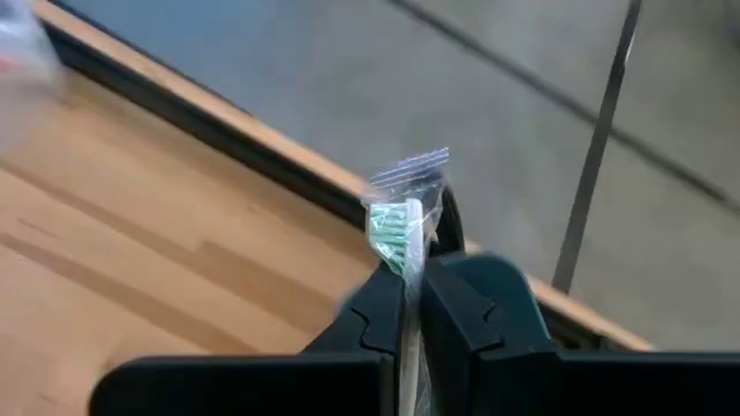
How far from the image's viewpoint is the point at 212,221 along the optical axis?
0.298m

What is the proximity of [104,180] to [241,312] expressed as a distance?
148mm

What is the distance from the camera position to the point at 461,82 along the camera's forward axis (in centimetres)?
159.0

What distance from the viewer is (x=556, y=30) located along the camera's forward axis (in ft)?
6.182

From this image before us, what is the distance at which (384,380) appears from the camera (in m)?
0.036

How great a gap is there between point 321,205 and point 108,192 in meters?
0.163

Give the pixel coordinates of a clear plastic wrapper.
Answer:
(407, 226)

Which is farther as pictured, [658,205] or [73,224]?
[658,205]

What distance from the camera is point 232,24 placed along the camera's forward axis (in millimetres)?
1391

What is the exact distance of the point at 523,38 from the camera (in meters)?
1.796

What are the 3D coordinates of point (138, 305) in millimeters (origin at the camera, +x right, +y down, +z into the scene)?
(-163, 69, 266)

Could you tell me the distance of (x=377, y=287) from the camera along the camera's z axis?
84 millimetres

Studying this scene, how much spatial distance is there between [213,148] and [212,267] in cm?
10.1

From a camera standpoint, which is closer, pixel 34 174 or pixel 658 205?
pixel 34 174

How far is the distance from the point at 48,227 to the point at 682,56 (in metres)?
2.869

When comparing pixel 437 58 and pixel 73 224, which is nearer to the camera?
pixel 73 224

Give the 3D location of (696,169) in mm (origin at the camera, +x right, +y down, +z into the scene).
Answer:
(1610, -188, 1798)

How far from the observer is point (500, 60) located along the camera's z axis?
169.9 centimetres
